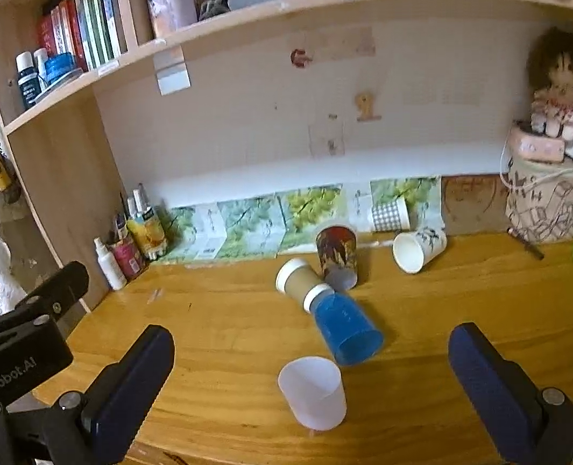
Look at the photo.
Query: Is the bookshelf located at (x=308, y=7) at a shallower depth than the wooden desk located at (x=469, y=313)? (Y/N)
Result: Y
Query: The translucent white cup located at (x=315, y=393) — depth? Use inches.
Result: The translucent white cup located at (x=315, y=393) sits about 12.2 in away.
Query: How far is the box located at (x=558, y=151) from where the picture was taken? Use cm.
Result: 45.4 cm from the camera.
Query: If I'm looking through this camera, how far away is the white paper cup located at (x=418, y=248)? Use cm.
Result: I'd estimate 53.1 cm.
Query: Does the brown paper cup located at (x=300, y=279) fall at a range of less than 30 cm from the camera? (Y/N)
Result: N
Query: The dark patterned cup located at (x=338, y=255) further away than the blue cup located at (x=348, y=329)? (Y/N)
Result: Y
